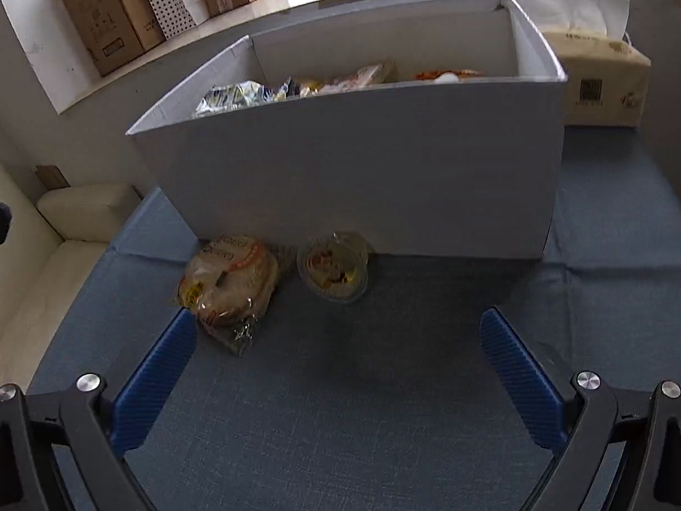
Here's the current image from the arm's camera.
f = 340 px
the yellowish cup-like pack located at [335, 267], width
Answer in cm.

I'd estimate 4 centimetres.

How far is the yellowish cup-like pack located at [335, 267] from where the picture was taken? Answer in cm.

Roughly 20 centimetres.

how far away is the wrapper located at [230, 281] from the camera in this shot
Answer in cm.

Maybe 22 centimetres.

